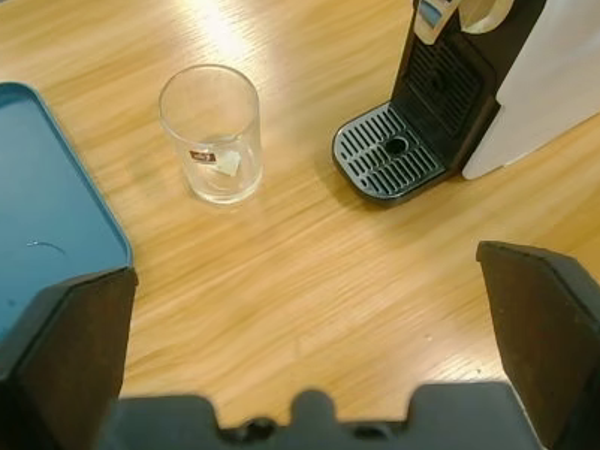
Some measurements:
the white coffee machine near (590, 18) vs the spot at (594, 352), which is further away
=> The white coffee machine near (590, 18), by depth.
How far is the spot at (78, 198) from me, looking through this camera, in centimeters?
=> About 39.0 centimeters from the camera.
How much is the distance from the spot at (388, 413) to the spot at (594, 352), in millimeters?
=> Looks like 271 millimeters.
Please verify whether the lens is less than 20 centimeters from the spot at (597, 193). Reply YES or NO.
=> NO.
